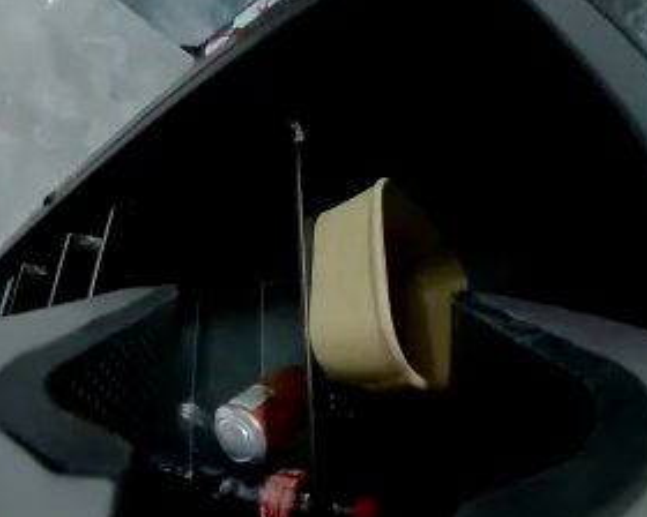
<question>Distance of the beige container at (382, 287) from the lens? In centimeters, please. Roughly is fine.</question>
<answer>~16 centimeters</answer>
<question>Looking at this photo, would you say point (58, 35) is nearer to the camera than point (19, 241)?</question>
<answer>nope</answer>
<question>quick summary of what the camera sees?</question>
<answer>A dark space with thin wire dividers holds a beige tub and a reddish-orange can, with gripper fingers at the lower left and right.</answer>
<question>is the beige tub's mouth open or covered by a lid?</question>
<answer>Its mouth is open, with no lid on it.</answer>
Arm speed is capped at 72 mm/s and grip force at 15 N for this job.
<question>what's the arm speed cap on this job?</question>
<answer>The arm speed cap is 72 mm/s.</answer>
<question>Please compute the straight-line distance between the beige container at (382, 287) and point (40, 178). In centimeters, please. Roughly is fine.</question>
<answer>~103 centimeters</answer>
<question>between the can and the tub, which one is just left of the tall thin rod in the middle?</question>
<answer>The can is just left of the rod.</answer>
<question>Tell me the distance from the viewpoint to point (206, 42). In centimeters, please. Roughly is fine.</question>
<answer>~128 centimeters</answer>
